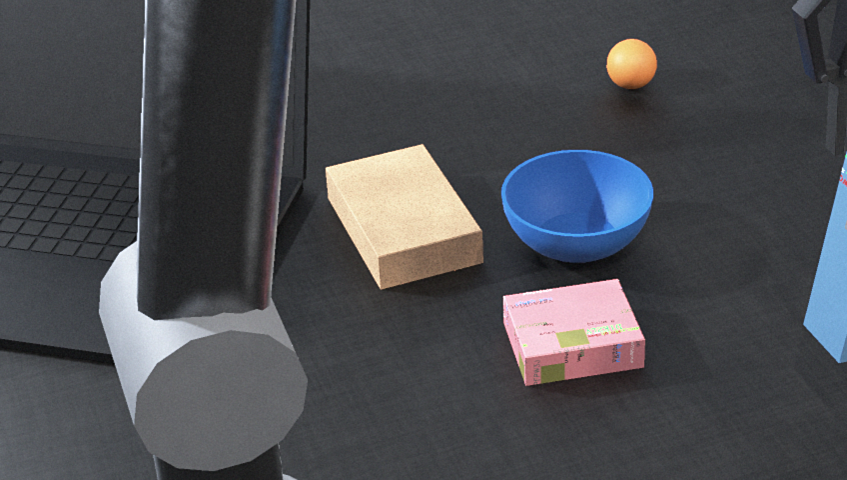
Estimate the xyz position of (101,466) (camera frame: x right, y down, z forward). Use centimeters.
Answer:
(-21.5, 15.1, 117.4)

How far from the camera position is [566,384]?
1.218 meters

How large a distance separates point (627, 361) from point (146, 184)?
1.451 feet

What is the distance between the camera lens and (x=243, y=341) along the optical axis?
922 millimetres

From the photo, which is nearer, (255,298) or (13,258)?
(255,298)

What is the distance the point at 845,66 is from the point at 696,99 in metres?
0.500

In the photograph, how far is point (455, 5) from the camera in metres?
1.661

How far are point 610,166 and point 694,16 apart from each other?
0.317 meters

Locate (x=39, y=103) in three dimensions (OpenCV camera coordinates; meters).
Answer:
(-0.318, -0.113, 1.459)

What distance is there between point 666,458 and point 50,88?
616 millimetres

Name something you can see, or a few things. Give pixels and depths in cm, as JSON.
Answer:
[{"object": "box", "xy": [573, 332], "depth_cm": 122.2}]

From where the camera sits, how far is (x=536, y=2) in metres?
1.658

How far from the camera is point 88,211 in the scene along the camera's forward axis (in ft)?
4.568

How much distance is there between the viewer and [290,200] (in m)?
1.395

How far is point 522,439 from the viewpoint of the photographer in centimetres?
117.5

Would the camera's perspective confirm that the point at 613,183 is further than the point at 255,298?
Yes

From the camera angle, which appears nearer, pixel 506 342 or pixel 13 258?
pixel 506 342

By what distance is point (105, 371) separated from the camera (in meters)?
1.253
